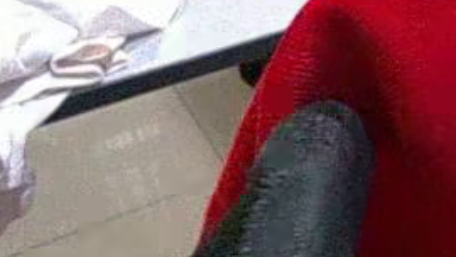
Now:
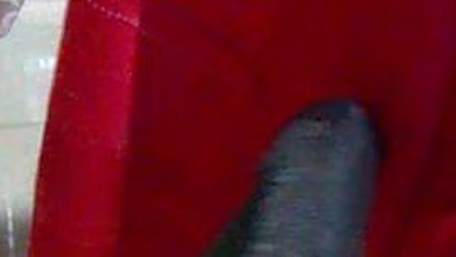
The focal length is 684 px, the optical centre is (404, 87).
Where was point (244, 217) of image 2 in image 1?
on the gripper
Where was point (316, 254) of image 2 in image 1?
on the gripper
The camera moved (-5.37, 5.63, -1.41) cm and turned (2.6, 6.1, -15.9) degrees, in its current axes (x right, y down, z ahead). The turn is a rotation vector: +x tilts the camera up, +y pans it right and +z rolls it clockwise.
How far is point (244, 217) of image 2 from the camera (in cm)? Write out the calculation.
In image 1: it moves with the camera, so can't triangulate
Depth by eye ~ 6.7 cm
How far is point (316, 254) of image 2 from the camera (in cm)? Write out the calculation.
In image 1: it moves with the camera, so can't triangulate
Depth by eye ~ 6.2 cm
